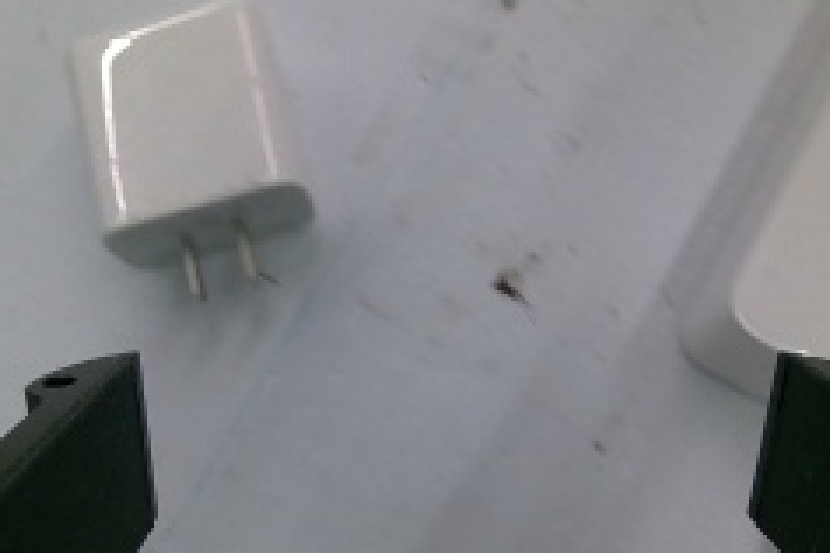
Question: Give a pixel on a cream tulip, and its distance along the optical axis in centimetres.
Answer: I can't see the cream tulip here.

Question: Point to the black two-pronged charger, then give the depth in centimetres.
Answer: I can't see the black two-pronged charger here.

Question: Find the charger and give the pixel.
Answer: 187,134

